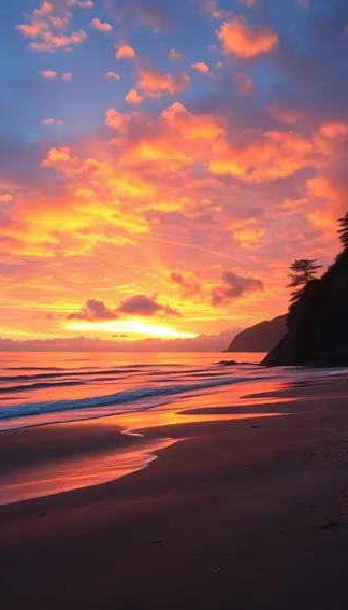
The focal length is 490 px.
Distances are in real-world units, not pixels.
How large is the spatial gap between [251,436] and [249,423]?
196 cm

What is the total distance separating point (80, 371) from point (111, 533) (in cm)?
4358

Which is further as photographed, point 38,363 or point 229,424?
point 38,363

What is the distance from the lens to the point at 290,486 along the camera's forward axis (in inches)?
231

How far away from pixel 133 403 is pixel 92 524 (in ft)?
48.7

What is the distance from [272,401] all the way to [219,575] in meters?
13.6

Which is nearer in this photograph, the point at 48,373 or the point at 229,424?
the point at 229,424

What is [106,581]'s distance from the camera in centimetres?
369

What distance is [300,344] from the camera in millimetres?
56991

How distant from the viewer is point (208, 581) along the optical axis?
355cm

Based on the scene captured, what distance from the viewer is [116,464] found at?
8.32m

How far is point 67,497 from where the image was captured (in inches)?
245

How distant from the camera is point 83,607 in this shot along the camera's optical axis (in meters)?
3.30

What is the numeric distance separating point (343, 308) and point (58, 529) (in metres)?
51.4

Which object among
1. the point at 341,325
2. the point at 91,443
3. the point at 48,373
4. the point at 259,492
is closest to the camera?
the point at 259,492

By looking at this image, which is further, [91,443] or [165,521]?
[91,443]

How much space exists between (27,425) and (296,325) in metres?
48.0

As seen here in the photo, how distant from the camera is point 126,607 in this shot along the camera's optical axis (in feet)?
10.7

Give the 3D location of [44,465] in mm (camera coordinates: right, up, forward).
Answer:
(-2295, -2857, 8619)

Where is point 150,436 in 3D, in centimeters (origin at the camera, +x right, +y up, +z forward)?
(-53, -303, 1115)

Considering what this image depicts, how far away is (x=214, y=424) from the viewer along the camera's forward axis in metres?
12.2

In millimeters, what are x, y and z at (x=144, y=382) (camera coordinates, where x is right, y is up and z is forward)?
(-1935, -5146, 31997)

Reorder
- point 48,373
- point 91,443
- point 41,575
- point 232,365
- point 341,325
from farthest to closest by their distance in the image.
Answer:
point 232,365, point 341,325, point 48,373, point 91,443, point 41,575
